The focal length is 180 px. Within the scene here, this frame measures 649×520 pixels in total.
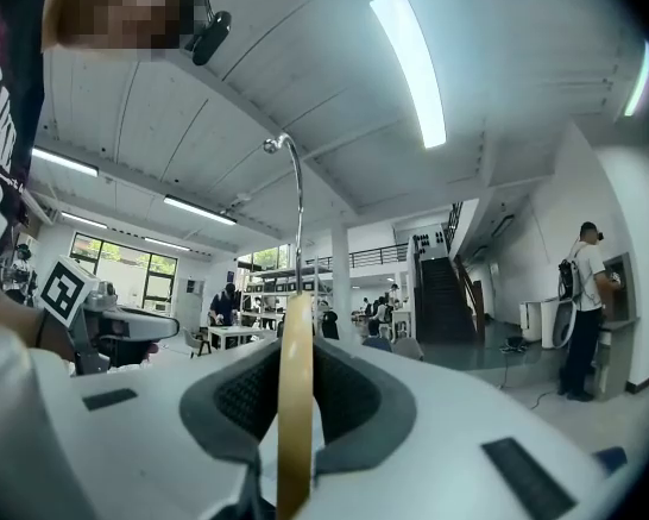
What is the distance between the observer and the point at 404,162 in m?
1.953

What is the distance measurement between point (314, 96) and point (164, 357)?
4.446 meters

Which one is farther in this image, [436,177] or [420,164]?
[436,177]

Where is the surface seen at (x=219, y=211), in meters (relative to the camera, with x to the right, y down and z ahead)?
(-1.840, -0.858, 2.759)

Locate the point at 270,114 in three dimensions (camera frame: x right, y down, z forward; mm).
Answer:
(-457, -1312, 1288)

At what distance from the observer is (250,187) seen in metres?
2.312

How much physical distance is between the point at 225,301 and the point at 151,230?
242.0 cm

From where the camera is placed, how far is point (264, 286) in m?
3.361

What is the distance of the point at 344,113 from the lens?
4.401ft

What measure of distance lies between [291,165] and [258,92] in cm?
95.9

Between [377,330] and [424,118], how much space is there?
476.3 centimetres

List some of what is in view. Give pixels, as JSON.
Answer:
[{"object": "metal hook", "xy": [300, 194]}, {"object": "hanger", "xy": [295, 426]}]

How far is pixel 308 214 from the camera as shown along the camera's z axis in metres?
3.228

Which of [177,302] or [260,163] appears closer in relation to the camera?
[260,163]

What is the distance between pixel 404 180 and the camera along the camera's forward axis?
2.290 metres

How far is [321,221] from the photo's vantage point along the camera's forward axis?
3368 millimetres

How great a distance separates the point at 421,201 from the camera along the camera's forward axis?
8.212 feet

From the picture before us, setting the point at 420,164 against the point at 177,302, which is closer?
the point at 420,164
